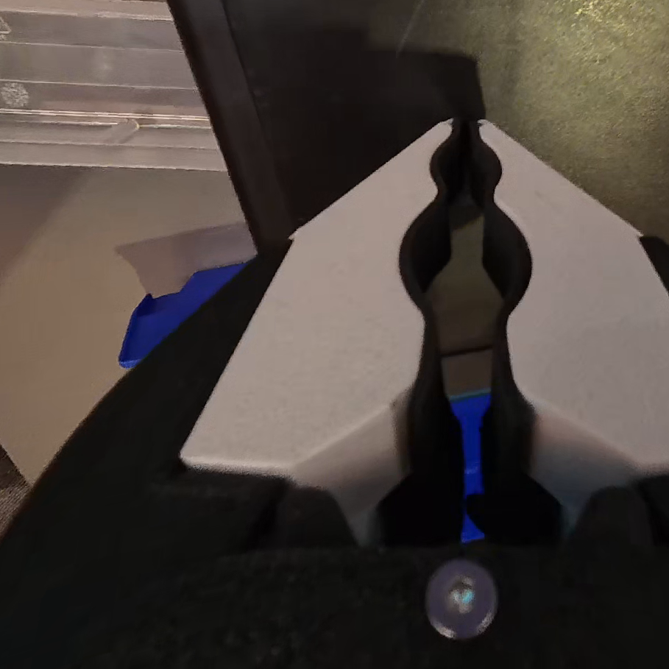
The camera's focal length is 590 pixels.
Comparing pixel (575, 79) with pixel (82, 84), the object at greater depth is pixel (82, 84).
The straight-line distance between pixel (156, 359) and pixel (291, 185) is 8.2cm.
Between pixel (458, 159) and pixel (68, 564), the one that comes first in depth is pixel (68, 564).
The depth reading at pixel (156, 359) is 8.6cm.
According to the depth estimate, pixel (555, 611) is 5.3cm from the camera.
